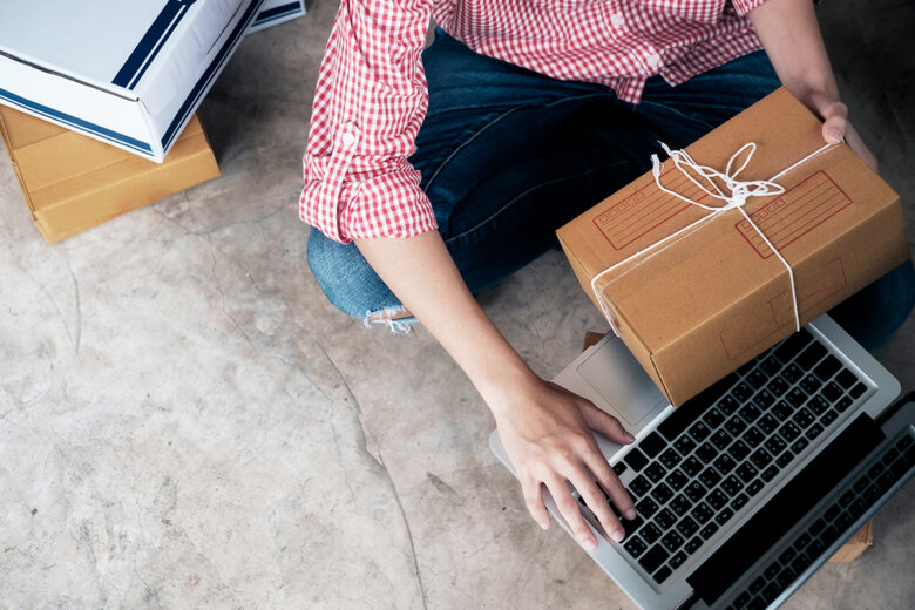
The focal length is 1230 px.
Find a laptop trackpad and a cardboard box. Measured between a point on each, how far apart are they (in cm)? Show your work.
Laptop trackpad: pixel (622, 383), depth ≈ 107.3 cm
Cardboard box: pixel (727, 255), depth ≈ 97.5 cm
Offset across the image ≈ 12.9 cm
Depth offset = 107.3 - 97.5 = 9.8 cm
Straight-line distance = √(offset across the image² + depth offset²) = √(12.9² + 9.8²) = 16.2 cm
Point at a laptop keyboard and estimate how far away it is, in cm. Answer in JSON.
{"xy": [729, 448], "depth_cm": 105.5}
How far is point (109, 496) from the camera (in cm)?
145.5
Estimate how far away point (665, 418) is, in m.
1.059
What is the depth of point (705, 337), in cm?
97.1
